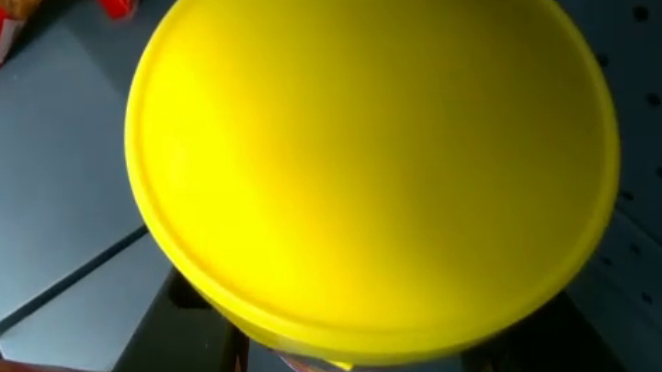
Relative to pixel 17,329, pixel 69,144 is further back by 5.3 cm.
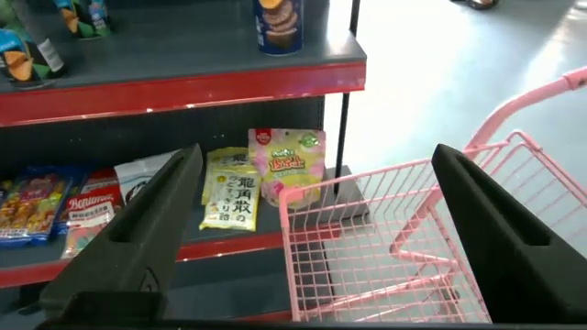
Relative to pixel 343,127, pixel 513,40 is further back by 118.8 cm.
